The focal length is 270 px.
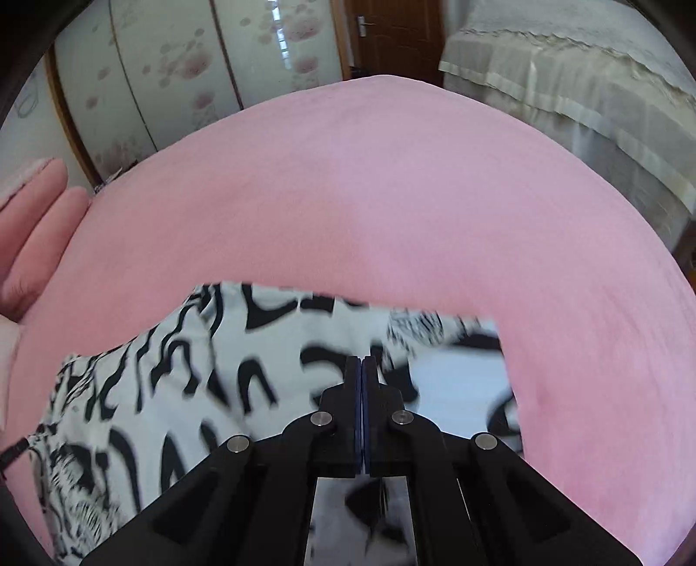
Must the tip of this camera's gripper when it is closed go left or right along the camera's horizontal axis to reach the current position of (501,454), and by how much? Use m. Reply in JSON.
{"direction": "right", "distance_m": 0.041}

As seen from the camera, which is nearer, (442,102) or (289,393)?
(289,393)

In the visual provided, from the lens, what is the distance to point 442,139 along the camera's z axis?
0.319 m

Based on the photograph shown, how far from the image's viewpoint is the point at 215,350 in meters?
0.161

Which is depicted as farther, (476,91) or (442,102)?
(476,91)

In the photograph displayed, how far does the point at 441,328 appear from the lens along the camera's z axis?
0.154m

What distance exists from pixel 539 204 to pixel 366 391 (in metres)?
0.257

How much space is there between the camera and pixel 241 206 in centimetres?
28.1

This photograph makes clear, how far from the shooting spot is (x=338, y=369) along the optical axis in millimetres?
145

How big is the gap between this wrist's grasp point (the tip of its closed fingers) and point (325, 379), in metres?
0.024

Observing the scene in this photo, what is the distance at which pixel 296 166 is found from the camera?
31.9cm

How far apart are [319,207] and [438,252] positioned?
4.88 inches

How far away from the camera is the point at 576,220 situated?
197 millimetres

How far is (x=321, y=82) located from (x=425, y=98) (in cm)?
126.7

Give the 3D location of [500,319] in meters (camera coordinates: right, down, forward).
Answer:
(0.094, 0.015, 0.154)

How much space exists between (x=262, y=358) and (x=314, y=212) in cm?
15.1

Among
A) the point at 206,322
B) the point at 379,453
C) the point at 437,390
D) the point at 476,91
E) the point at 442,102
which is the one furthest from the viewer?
the point at 476,91

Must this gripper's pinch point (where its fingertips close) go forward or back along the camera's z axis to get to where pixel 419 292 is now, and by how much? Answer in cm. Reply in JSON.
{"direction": "forward", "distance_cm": 4.7}

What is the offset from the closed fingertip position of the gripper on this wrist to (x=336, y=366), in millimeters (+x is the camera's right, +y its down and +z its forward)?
(-11, 3, 18)

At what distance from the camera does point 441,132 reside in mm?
335

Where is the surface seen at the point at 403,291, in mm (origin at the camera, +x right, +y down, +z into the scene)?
(33, -4, 179)

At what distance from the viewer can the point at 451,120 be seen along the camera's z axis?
0.368 meters

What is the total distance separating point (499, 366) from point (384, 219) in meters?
0.152

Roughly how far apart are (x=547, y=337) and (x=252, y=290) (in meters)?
0.210

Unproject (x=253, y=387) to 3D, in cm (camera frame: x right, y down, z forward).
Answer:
(-6.1, 5.4, 14.5)

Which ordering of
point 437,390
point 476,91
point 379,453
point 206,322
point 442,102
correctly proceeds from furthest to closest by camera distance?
point 476,91 > point 442,102 > point 206,322 > point 437,390 > point 379,453

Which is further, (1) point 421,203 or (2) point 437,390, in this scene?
(1) point 421,203
